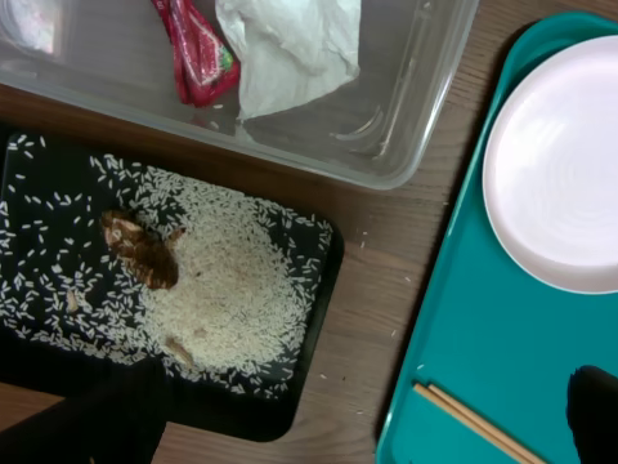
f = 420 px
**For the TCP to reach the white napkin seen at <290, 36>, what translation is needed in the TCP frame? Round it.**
5 cm to the left, 7 cm up and 22 cm forward to reach the white napkin.

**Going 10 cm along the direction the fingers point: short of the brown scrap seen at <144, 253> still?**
yes

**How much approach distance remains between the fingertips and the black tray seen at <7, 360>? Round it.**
Around 18 cm forward.

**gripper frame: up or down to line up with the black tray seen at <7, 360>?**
To aim directly at the black tray seen at <7, 360>, the end effector must shift, in its own frame, down.

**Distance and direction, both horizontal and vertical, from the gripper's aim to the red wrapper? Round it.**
Slide 11 cm to the left and 5 cm up.

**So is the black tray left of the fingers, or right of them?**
I'm going with left.

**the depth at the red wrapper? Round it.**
Estimated at 28 cm.

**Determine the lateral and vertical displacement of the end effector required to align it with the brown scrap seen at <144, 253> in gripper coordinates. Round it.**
To line the gripper up with the brown scrap seen at <144, 253> in its own frame, it should move 17 cm to the left and 8 cm down.

